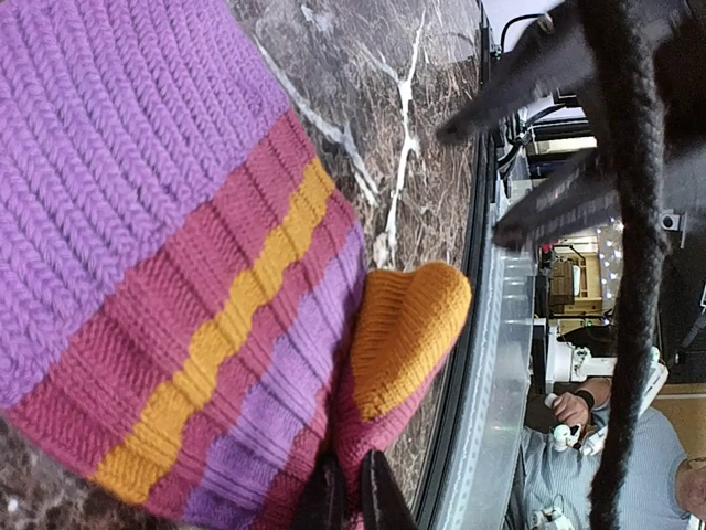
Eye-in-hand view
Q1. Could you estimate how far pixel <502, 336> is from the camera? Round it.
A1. About 14 inches.

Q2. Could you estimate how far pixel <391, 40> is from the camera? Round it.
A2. About 6 inches.

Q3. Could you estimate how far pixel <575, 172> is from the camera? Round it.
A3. About 4 inches.

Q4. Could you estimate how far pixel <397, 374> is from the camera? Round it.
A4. About 4 inches.

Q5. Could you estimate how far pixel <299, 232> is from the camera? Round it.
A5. About 3 inches.

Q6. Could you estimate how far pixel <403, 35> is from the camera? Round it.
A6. About 7 inches.

